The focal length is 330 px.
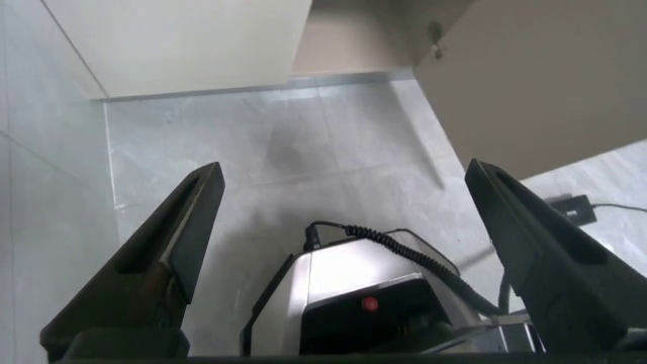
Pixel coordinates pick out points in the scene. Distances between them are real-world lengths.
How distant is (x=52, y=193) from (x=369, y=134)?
2.466 ft

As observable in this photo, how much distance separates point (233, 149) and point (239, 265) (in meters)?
0.29

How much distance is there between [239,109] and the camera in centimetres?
88.1

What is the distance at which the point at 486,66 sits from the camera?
0.71m

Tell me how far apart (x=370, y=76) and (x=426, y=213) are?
428 millimetres

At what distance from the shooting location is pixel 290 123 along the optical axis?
914 mm

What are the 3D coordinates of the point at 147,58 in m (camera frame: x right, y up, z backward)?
(-0.316, 0.241, -0.603)

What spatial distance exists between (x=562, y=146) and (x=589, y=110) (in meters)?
0.08

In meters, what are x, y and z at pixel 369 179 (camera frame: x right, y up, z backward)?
(0.145, 0.025, -0.940)

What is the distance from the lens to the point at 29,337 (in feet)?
1.22

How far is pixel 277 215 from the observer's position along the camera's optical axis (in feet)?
2.76

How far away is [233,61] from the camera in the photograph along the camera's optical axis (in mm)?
680

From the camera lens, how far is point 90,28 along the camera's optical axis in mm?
509

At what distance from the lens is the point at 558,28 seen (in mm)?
569

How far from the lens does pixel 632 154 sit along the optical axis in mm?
1251

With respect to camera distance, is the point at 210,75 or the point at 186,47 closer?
the point at 186,47

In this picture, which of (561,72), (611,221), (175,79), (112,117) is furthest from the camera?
(611,221)

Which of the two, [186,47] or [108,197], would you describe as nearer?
[186,47]

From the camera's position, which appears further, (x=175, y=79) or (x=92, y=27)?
(x=175, y=79)

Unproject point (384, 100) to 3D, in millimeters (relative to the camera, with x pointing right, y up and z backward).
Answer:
(205, 272, -1019)

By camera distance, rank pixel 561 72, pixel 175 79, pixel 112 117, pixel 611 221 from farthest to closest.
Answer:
1. pixel 611 221
2. pixel 112 117
3. pixel 175 79
4. pixel 561 72

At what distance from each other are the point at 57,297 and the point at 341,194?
63.4 centimetres

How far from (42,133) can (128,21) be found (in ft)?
0.71
